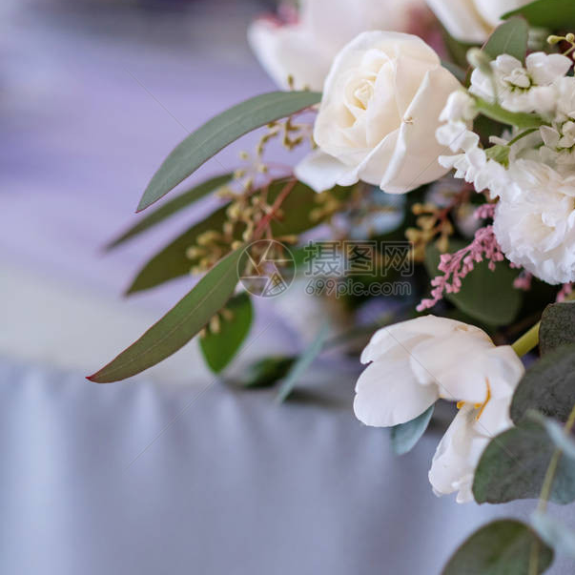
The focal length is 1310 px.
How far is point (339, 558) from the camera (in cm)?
62.5
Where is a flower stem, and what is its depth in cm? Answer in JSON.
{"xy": [553, 474], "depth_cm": 45.3}
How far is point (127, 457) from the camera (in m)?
0.662
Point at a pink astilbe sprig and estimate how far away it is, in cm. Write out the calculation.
Pixel: (463, 264)
Edges: (417, 308), (494, 236)
Size in the image = sqrt((494 - 417)**2 + (308 - 236)**2) = 105 px
Actual size ~ 4.4 cm
Depth = focal length * actual size / size in the image = 1310 * 4.4 / 105 = 54.9 cm
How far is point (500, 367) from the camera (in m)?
0.474
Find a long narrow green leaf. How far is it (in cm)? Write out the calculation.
Pixel: (223, 136)
Edges: (137, 207), (307, 90)
Size in the image = sqrt((307 - 137)**2 + (207 - 90)**2) = 206 px
Actual size ~ 8.8 cm
Depth = focal length * actual size / size in the image = 1310 * 8.8 / 206 = 56.0 cm
